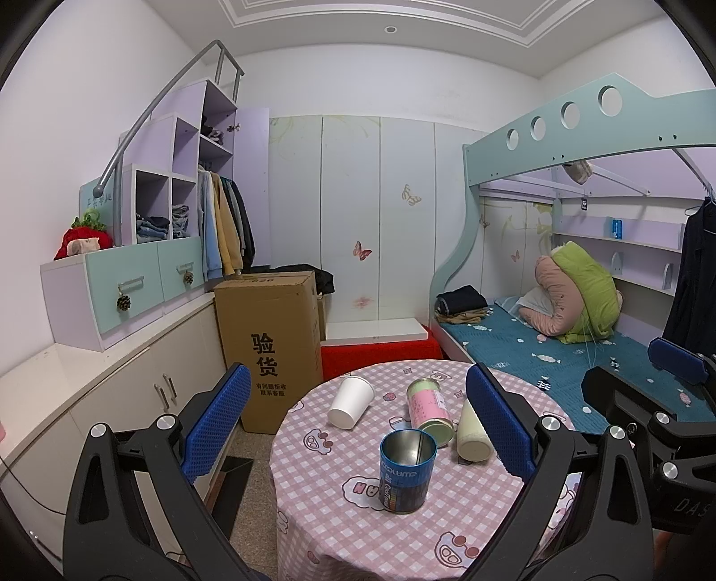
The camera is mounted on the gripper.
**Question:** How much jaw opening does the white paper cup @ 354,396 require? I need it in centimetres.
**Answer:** approximately 5.9 cm

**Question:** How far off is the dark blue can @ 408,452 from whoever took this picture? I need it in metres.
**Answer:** approximately 0.281 m

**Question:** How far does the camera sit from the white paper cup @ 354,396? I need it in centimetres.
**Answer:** approximately 47.1 cm

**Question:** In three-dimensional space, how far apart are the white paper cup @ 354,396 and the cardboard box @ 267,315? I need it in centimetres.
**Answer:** approximately 77.8 cm

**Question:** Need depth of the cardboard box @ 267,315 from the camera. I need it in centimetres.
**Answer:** approximately 114.1 cm

